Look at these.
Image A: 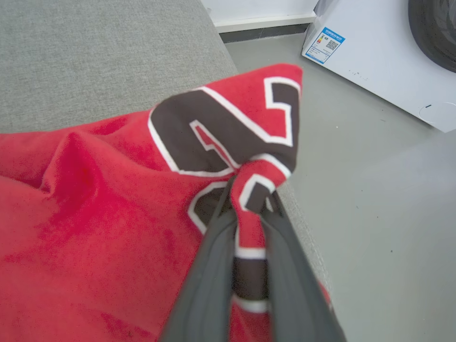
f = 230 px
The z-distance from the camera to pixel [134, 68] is 198 millimeters.
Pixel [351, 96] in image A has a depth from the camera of 794 millimeters.
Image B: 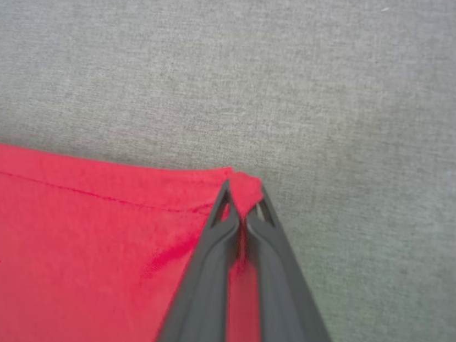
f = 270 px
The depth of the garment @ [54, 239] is 156 millimeters.
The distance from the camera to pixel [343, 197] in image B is 128 millimeters.
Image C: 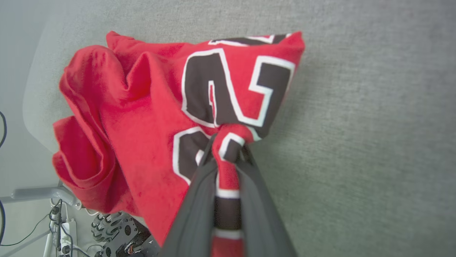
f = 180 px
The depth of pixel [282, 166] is 118 millimeters.
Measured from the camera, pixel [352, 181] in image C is 101 millimeters away.
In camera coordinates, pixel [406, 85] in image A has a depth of 707 millimeters.
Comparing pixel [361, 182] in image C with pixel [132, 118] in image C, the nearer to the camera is pixel [361, 182] in image C.
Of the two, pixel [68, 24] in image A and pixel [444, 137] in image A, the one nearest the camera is pixel [68, 24] in image A.
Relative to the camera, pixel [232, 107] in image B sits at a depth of 146 millimeters.
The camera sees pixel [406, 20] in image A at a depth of 519 millimeters.
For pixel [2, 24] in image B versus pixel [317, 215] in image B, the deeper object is pixel [2, 24] in image B.
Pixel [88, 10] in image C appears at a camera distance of 275 millimeters.
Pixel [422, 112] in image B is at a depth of 128 millimeters.
